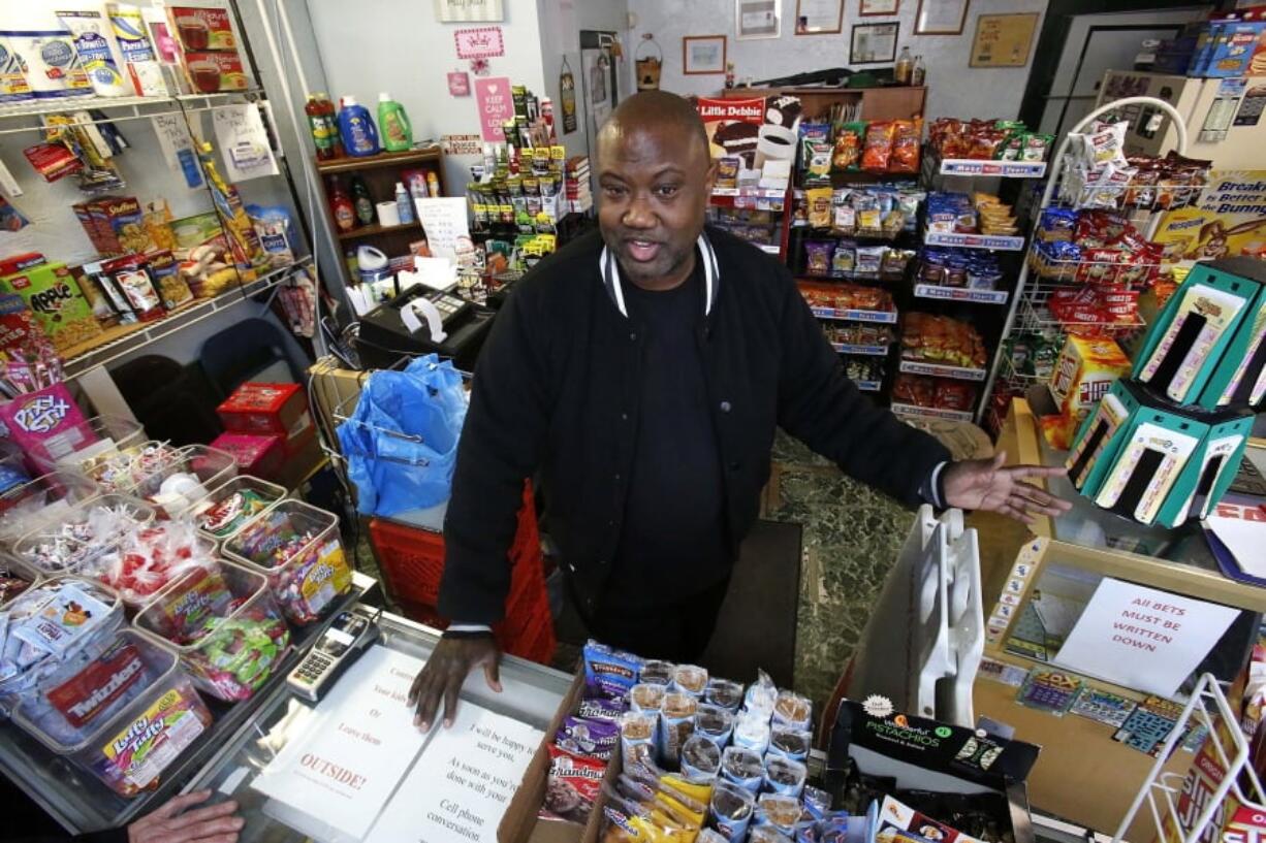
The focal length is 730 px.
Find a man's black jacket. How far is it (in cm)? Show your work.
Pixel: (595, 414)
Edge pixels: (459, 467), (839, 361)
Apparent size = √((839 − 459)² + (467 − 361)²) = 395 px
Real size ≈ 59.4 cm
Depth = focal length × real size / apparent size = 730 × 59.4 / 395 = 109.8 cm
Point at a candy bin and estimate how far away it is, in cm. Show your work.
Pixel: (122, 715)
Edge pixels: (26, 731), (200, 698)
Apparent size = √((200 − 26)² + (731 − 698)²) = 177 px
Real size ≈ 21.0 cm
Depth = focal length × real size / apparent size = 730 × 21.0 / 177 = 86.6 cm
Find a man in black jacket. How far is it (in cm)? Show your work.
Pixel: (659, 415)
Edge pixels: (431, 724), (770, 258)
Apparent size = √((770 − 431)² + (724 − 258)²) = 576 px
Real size ≈ 86.4 cm
Depth = focal length × real size / apparent size = 730 × 86.4 / 576 = 109.5 cm
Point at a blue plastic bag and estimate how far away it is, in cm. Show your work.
Pixel: (405, 436)
Edge pixels: (377, 514), (433, 355)
Apparent size = √((433 − 377)² + (514 − 355)²) = 169 px
Real size ≈ 36.8 cm
Depth = focal length × real size / apparent size = 730 × 36.8 / 169 = 159.0 cm
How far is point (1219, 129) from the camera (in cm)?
223.8
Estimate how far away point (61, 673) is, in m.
0.832
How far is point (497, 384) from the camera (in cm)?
104.3
